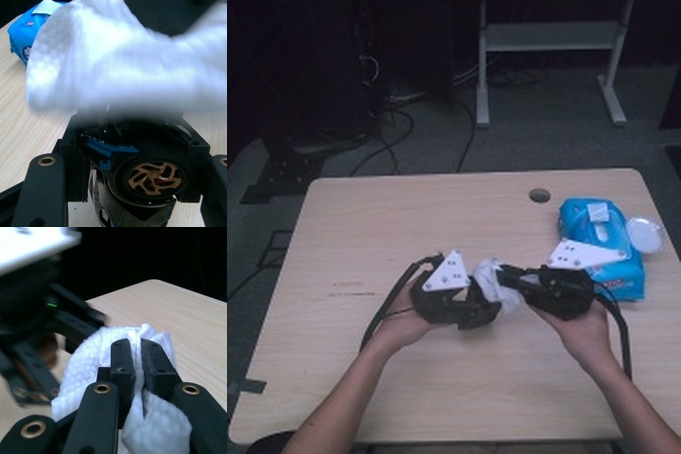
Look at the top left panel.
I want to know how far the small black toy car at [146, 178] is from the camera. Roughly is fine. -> 7 cm
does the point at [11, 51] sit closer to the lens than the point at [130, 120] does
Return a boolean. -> false
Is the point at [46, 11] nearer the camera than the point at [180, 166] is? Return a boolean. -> false
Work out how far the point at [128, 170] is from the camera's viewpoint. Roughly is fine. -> 7 cm
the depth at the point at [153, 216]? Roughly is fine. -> 8 cm
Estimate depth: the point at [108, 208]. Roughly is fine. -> 9 cm
